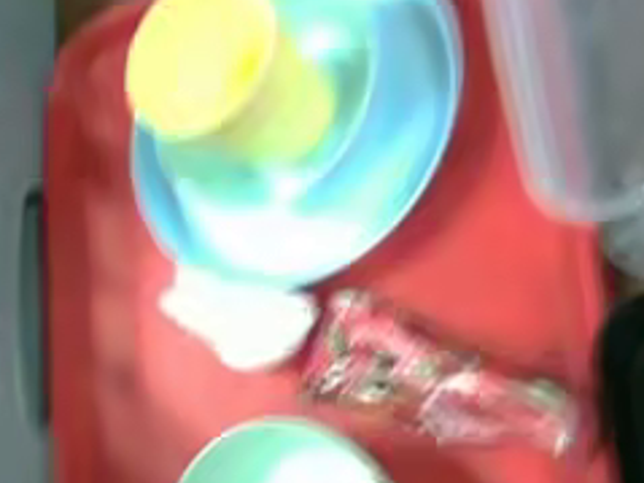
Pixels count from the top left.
**Question:** In this picture, how far from the camera is the spot at 106,427? Report lengths in cm.
**Answer:** Approx. 47.9 cm

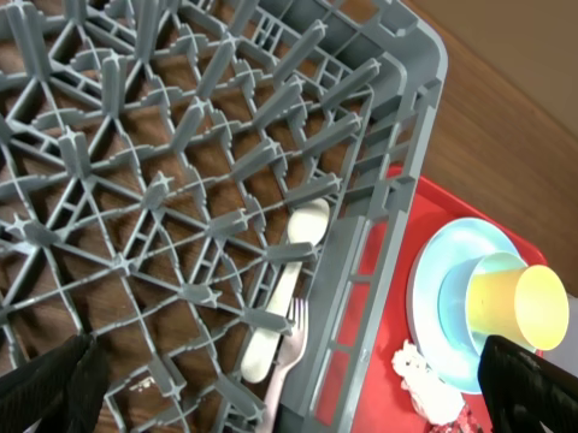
**Question:** In this picture, how far from the camera is the spot at 258,173? Report lengths in cm.
**Answer:** Approx. 35.2 cm

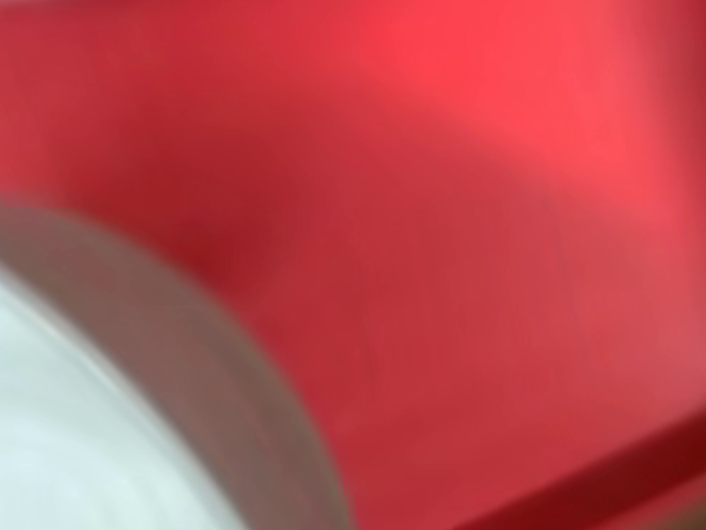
**Question:** In this picture, how far from the camera is the spot at 615,479? Report lengths in cm.
**Answer:** Approx. 26.9 cm

